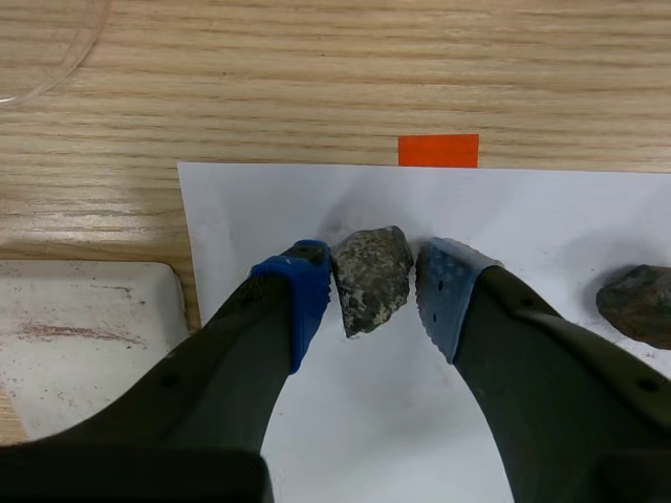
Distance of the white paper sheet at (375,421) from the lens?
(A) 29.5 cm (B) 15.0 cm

(B)

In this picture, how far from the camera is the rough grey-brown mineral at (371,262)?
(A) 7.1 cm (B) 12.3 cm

(B)

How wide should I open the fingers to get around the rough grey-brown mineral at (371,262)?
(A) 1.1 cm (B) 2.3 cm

(B)

